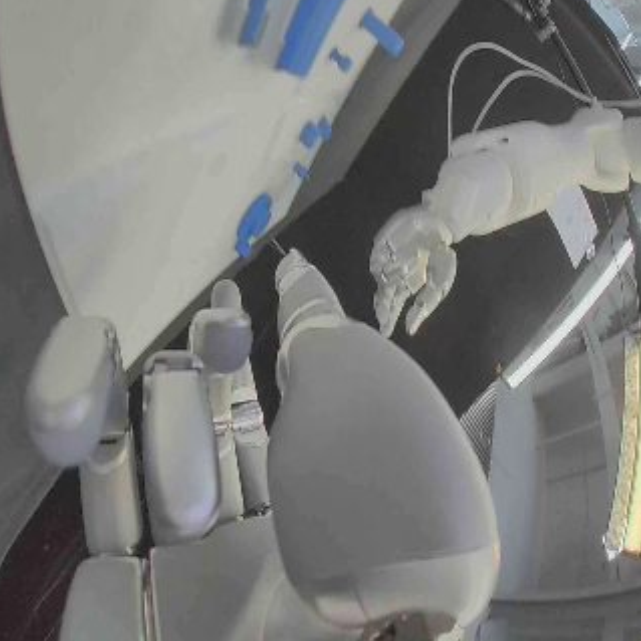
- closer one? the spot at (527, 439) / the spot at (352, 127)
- the spot at (352, 127)
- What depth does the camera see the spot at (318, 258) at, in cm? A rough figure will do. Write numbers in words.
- one hundred eleven centimetres
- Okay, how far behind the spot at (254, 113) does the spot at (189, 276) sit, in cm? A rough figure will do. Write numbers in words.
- ten centimetres
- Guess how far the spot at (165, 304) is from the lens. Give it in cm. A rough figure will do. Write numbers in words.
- twenty-eight centimetres
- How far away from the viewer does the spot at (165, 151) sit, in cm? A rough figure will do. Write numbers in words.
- fourteen centimetres
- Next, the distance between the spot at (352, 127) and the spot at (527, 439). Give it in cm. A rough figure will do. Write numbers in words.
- three hundred centimetres
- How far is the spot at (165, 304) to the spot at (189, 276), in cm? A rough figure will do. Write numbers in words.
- four centimetres
